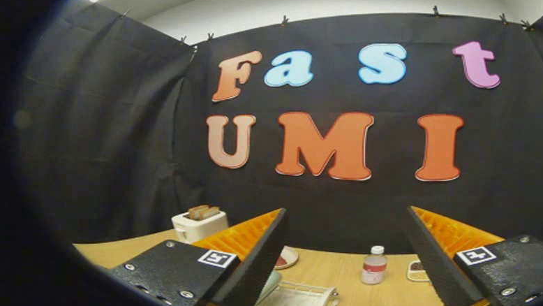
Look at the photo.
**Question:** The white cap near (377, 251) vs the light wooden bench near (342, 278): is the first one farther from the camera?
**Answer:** No.

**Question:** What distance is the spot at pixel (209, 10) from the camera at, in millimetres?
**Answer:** ~1480 mm.

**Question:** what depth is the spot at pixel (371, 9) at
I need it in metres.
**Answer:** ~0.988 m.

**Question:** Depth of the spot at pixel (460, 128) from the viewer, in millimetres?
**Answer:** ~540 mm.

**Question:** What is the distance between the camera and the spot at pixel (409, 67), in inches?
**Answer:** ~24.4 in.

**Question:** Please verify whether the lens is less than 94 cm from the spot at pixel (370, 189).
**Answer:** Yes.

